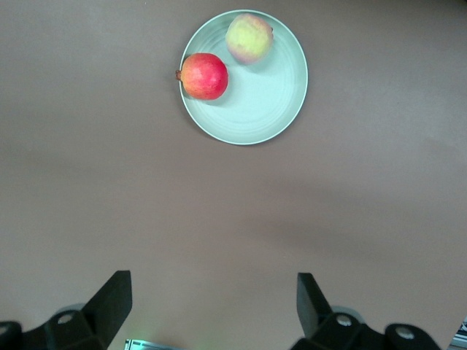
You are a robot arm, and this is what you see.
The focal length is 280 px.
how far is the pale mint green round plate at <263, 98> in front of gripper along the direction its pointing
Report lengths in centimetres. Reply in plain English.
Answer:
The forward distance from the fingertips along the gripper's pointing direction to the pale mint green round plate at <263, 98> is 38.1cm.
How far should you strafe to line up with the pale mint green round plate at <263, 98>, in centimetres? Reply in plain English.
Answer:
The lateral offset of the pale mint green round plate at <263, 98> from the gripper fingertips is 6.7cm to the right.
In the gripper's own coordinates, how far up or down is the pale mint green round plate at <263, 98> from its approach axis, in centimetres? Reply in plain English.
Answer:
The up/down offset of the pale mint green round plate at <263, 98> from the tool axis, in the end effector's frame, is 16.2cm up.
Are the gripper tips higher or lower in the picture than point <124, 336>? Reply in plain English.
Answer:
In the picture, the gripper tips appear higher than point <124, 336>.
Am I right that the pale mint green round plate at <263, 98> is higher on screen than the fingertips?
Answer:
Yes.
